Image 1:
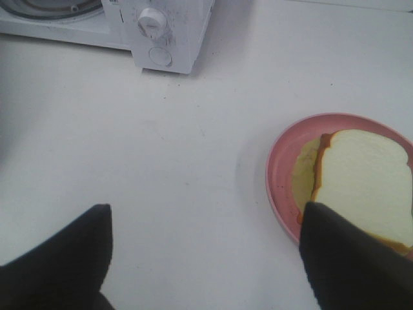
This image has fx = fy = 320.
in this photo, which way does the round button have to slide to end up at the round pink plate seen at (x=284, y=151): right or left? right
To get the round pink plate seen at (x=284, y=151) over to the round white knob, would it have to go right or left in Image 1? left
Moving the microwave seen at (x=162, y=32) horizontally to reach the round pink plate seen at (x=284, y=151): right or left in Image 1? right
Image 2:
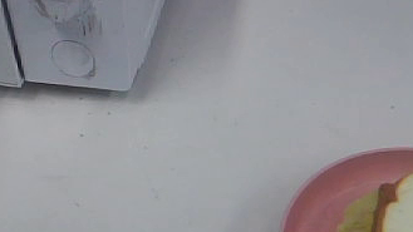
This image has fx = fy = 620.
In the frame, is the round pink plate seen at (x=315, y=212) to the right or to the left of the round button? right
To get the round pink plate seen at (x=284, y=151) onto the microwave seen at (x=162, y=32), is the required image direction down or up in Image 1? up
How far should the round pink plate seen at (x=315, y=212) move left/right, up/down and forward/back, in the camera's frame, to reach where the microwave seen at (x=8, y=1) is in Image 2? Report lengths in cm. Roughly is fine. 23 centimetres left, 16 centimetres up, 4 centimetres forward
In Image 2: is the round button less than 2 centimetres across no
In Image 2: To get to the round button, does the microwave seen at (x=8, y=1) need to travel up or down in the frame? down
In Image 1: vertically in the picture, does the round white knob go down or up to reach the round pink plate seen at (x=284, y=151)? down
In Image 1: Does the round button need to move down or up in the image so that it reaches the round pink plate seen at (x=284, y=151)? down
